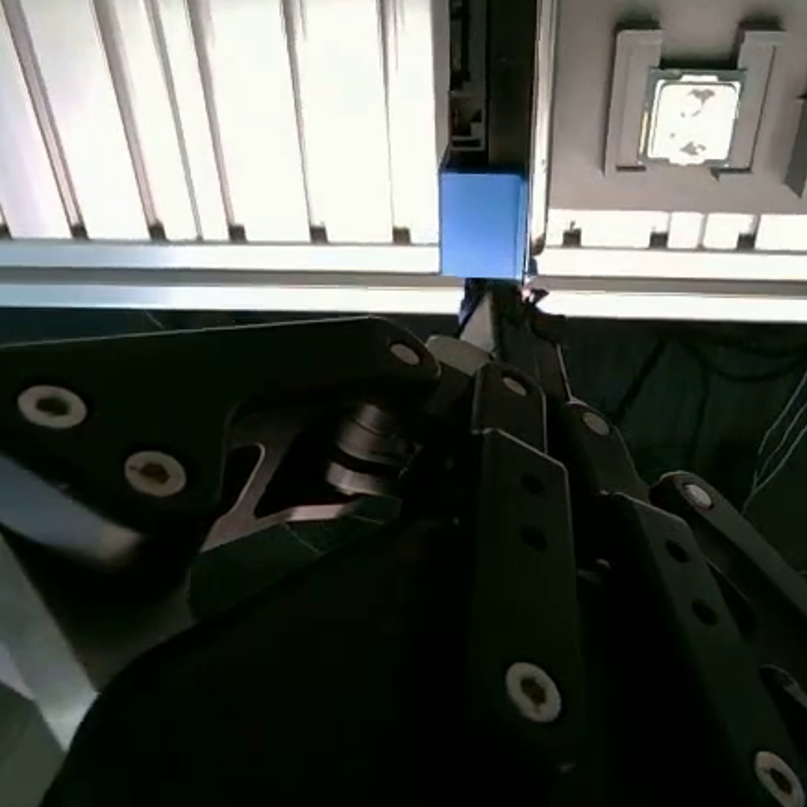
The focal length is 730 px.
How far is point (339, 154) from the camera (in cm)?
32.5
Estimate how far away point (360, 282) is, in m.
0.36
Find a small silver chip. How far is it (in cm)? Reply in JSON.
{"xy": [693, 108], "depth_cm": 28.6}
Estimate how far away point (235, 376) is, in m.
0.09
